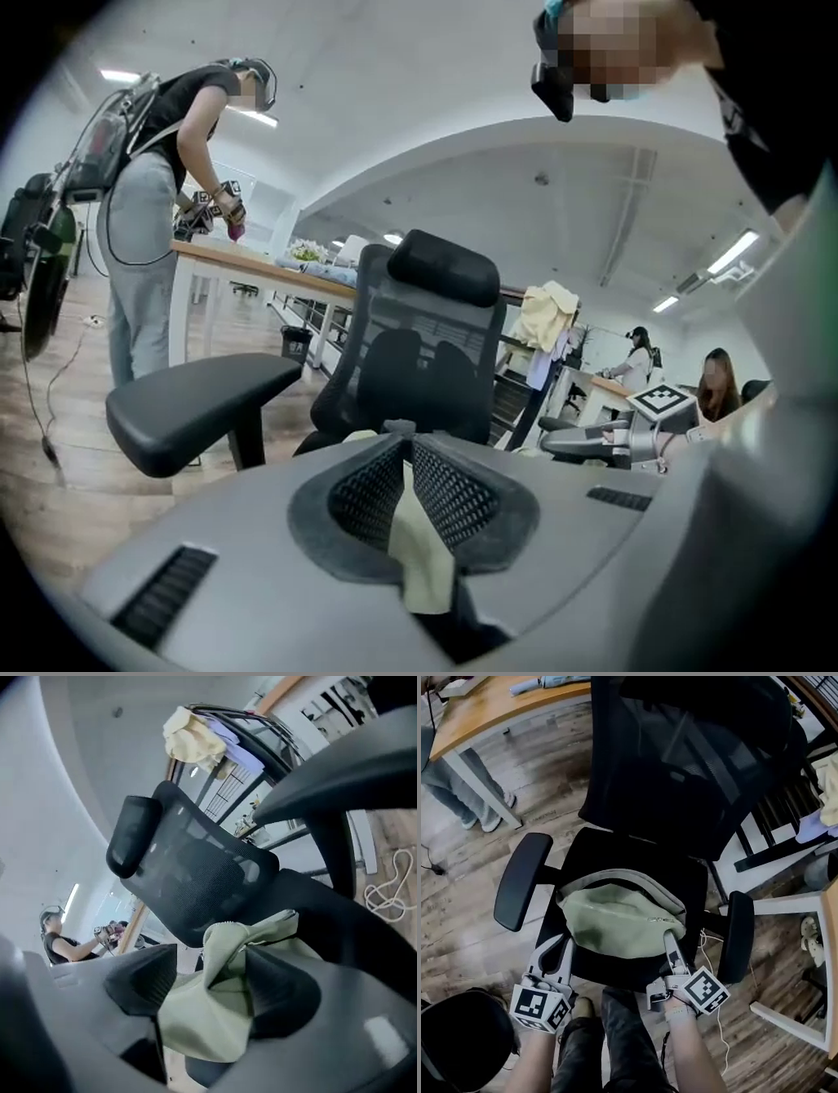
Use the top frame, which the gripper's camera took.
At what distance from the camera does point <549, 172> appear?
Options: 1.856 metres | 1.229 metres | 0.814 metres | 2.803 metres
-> 1.856 metres
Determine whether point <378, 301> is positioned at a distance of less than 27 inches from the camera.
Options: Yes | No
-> Yes
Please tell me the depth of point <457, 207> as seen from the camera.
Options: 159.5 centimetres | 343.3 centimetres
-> 343.3 centimetres
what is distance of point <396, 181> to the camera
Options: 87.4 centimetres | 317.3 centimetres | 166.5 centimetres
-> 317.3 centimetres
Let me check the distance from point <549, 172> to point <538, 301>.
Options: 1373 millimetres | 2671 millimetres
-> 2671 millimetres
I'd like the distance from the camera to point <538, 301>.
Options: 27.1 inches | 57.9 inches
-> 27.1 inches
